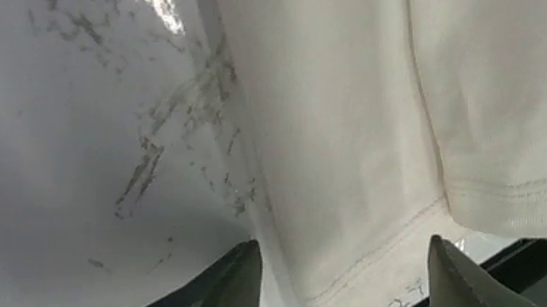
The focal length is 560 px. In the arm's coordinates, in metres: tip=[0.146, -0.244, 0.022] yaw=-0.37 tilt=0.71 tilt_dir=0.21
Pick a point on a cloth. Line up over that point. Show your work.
Cloth: pixel (454, 20)
Going straight down, the gripper lands at: (332, 247)
Offset right in the image ≈ 0.037 m
Offset up in the image ≈ 0.057 m
Image right, in the arm's axes = (cos(yaw), sin(yaw)) = (cos(-0.37), sin(-0.37)) = (0.932, -0.362)
Image up, in the arm's axes = (-sin(yaw), cos(yaw)) = (0.362, 0.932)
Move = offset right · image right + offset up · image up = 0.037 · (0.932, -0.362) + 0.057 · (0.362, 0.932) = (0.055, 0.040) m
Goal = tip + move = (0.146, -0.244) + (0.055, 0.040) = (0.201, -0.204) m
Distance to move = √(0.055² + 0.040²) = 0.068 m
Lined up before moving (within 0.02 m)? 0.068 ≥ 0.02, so no
